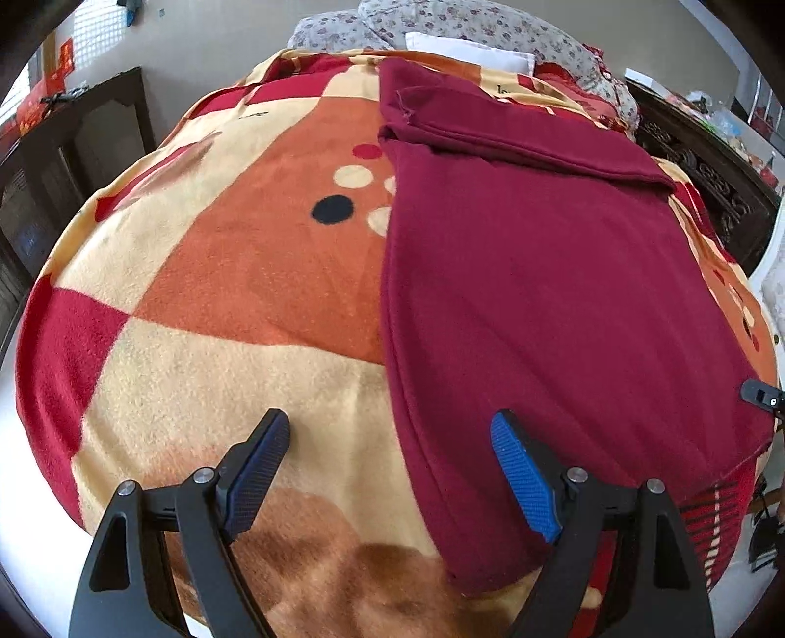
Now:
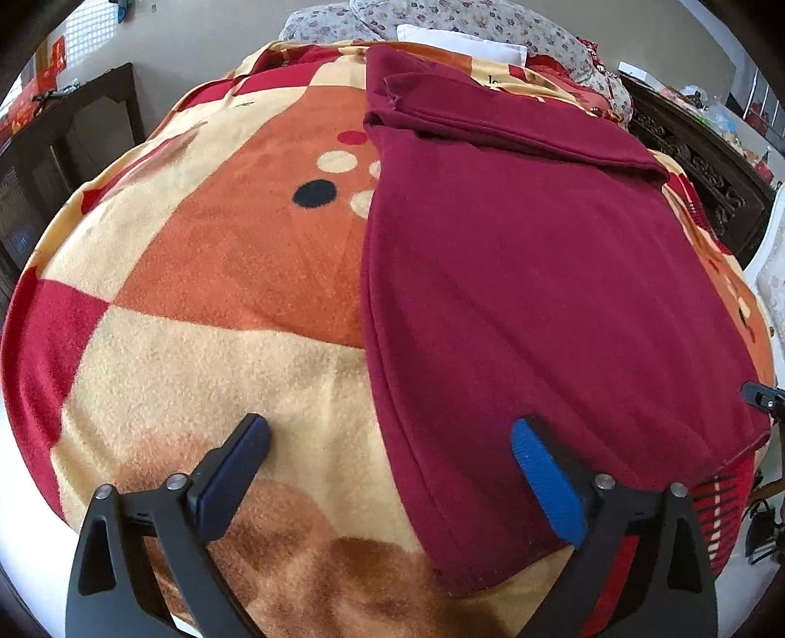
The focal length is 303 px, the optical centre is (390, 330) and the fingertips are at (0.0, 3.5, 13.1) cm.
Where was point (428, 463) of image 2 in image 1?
[442, 472]
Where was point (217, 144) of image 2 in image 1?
[233, 155]
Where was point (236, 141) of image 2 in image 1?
[252, 153]
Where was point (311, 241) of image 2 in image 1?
[331, 258]
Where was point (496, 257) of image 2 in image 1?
[506, 272]
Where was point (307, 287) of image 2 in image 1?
[330, 305]
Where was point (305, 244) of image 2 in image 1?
[325, 261]
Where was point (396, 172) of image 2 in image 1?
[411, 188]
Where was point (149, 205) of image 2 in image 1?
[166, 216]
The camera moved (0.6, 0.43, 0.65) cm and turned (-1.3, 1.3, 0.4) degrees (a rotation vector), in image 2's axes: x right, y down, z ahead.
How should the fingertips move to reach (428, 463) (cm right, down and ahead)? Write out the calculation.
Same point in image 1: (442, 472)
Lens distortion: too large to triangulate
Depth by eye ≈ 10.1 cm
Right of the camera ≈ 1.4 cm
Down from the camera ≈ 4.8 cm
Offset = (right, down, depth) - fingertips = (1.4, 4.8, 10.1) - (0.0, 3.5, 13.1) = (1.4, 1.3, -3.0) cm
Would the fingertips close on that exact spot? maybe
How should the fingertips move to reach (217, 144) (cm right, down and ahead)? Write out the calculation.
Same point in image 1: (233, 155)
Lens distortion: too large to triangulate
Depth by eye ≈ 19.4 cm
Right of the camera ≈ -15.0 cm
Down from the camera ≈ -16.2 cm
Offset = (right, down, depth) - fingertips = (-15.0, -16.2, 19.4) - (0.0, 3.5, 13.1) = (-15.0, -19.7, 6.3) cm
Would the fingertips close on that exact spot? no
